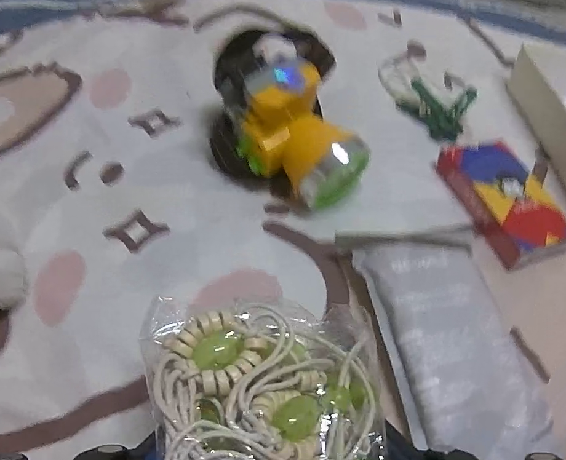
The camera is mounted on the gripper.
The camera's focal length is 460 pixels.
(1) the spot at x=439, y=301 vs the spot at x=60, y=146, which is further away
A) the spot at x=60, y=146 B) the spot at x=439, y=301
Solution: A
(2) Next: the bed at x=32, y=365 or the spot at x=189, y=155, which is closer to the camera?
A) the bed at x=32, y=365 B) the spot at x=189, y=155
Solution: A
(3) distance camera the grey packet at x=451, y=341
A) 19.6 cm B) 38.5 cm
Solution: A
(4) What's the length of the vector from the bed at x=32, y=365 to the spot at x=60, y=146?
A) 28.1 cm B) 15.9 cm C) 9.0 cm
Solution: B
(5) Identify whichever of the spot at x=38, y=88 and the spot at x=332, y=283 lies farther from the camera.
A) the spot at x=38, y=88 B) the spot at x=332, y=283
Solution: A
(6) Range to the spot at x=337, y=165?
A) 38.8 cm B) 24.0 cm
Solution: B
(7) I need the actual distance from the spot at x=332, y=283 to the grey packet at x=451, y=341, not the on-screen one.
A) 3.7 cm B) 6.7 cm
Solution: B
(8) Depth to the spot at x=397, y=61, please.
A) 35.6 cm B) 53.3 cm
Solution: A
